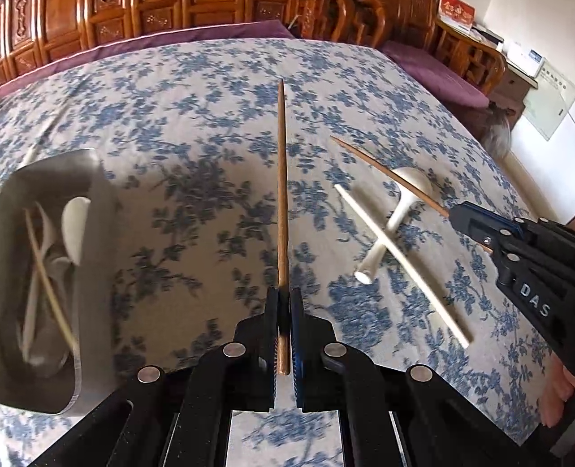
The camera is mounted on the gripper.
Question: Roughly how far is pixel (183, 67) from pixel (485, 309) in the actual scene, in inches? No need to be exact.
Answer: around 22 in

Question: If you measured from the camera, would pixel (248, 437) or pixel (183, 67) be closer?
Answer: pixel (248, 437)

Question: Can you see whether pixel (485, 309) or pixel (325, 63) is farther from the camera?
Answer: pixel (325, 63)

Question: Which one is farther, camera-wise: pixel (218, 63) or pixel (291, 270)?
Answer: pixel (218, 63)

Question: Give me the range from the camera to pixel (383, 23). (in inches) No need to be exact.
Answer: around 23 in

